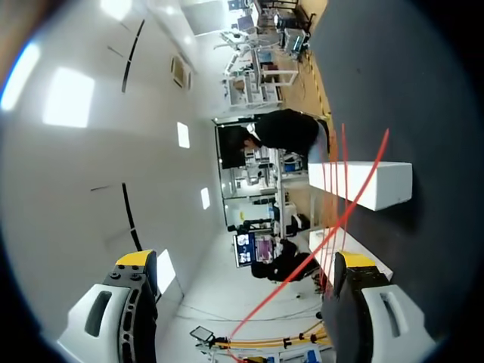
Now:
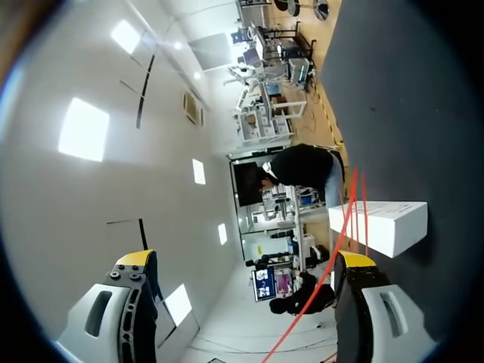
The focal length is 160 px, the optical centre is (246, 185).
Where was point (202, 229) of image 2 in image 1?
[185, 193]
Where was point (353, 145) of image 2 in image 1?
[339, 106]
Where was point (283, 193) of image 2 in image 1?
[267, 158]
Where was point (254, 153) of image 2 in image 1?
[240, 119]
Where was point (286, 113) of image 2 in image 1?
[276, 81]
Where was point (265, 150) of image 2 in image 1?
[252, 117]
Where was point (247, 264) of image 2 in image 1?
[229, 229]
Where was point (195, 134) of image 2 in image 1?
[181, 98]
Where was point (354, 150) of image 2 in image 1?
[339, 111]
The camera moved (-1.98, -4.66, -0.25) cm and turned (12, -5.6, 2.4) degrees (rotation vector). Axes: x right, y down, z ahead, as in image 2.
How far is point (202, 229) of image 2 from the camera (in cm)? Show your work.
Match in image 1: (185, 193)
Lens distortion: small
With the camera's turn undone = (185, 193) rotated by (-12, 5.6, -2.4) degrees = (202, 229)
Parallax in x = 202 - 202 = 0 px, too small to triangulate
Estimated depth ≈ 351.8 cm
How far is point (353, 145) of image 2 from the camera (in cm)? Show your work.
Match in image 1: (339, 106)
Lens distortion: too large to triangulate
Estimated depth ≈ 38.7 cm
